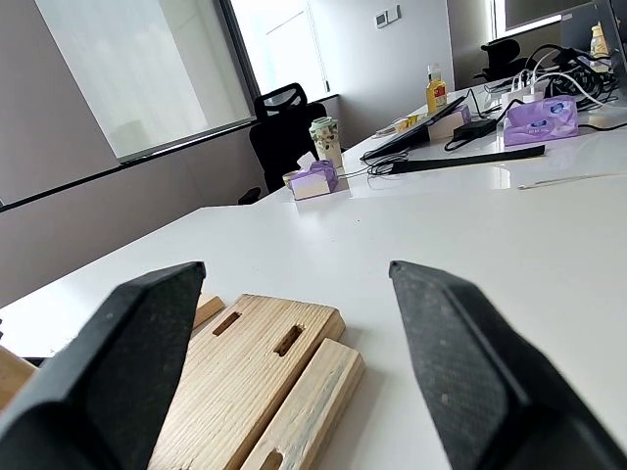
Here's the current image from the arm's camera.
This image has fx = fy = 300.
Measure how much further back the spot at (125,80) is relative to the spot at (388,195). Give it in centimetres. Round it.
86
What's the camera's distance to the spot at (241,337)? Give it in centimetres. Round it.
29
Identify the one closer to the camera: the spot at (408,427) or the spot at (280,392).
spot at (408,427)
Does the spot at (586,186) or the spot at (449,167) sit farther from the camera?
spot at (449,167)
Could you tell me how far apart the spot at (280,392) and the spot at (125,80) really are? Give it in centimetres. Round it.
177
